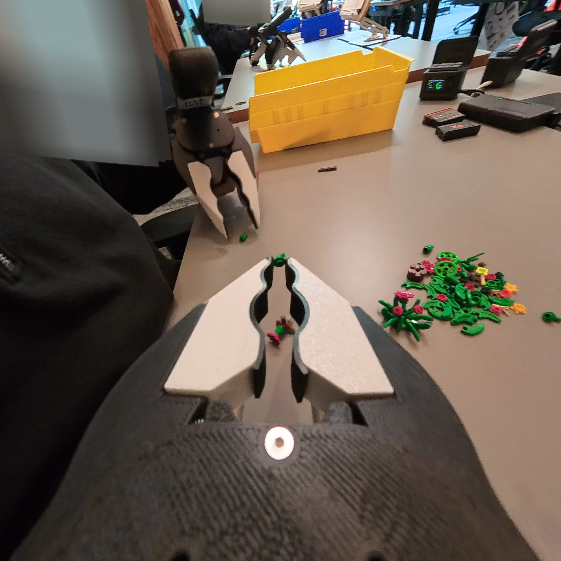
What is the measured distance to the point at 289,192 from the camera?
382 mm

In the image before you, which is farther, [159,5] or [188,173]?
[159,5]

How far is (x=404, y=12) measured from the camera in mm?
3186

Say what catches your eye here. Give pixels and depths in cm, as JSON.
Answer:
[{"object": "yellow bin", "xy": [327, 97], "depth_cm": 41.8}]

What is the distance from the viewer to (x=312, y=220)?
0.33 meters

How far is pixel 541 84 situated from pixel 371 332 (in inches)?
30.29

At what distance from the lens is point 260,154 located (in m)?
0.50

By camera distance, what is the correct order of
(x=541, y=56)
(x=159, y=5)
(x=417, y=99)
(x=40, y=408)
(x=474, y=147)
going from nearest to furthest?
(x=40, y=408)
(x=474, y=147)
(x=417, y=99)
(x=159, y=5)
(x=541, y=56)

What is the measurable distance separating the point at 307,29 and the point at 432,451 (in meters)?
2.21

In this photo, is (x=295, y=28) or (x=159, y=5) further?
(x=295, y=28)

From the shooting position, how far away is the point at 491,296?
0.669 feet

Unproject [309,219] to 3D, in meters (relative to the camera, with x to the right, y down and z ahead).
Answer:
(0.041, -0.085, 0.327)

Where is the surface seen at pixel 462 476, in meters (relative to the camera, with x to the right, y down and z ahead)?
(0.038, 0.040, 0.049)

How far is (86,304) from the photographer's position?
0.643 feet

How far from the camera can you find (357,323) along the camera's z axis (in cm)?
8.6

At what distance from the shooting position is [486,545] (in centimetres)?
3.8

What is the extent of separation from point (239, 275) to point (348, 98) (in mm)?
387

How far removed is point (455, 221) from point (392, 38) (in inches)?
49.03
